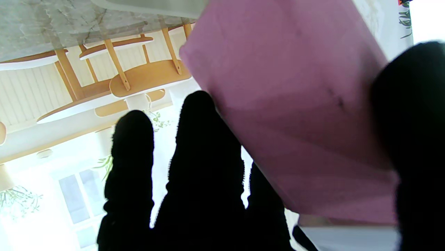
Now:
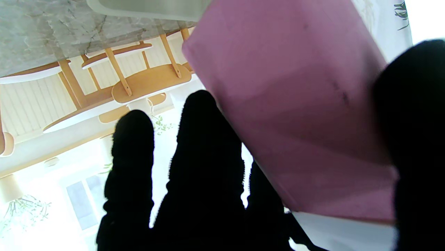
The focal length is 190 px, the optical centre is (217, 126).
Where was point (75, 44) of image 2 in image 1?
[73, 33]
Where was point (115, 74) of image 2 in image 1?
[114, 67]
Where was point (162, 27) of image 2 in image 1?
[164, 21]
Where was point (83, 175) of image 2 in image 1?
[76, 169]
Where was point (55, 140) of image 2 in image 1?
[49, 131]
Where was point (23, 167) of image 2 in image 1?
[15, 157]
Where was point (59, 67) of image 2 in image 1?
[56, 56]
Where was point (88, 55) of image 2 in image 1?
[86, 46]
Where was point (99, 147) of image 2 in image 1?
[94, 141]
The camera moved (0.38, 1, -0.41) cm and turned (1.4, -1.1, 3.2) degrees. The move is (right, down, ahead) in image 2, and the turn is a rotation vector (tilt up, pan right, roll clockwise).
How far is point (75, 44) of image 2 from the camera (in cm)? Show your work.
Same point in image 1: (73, 33)
Lens distortion: small
Without the rotation = (73, 33) rotated by (-1.4, 1.1, -3.2) degrees = (76, 48)
Disparity in y = 48 - 44 = 4 px, too small to triangulate
Estimated depth ≈ 34.4 cm
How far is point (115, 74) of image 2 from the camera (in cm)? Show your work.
Same point in image 1: (114, 67)
Lens distortion: small
Without the rotation = (114, 67) rotated by (-1.4, 1.1, -3.2) degrees = (116, 78)
Disparity in y = 78 - 74 = 4 px, too small to triangulate
Estimated depth ≈ 41.9 cm
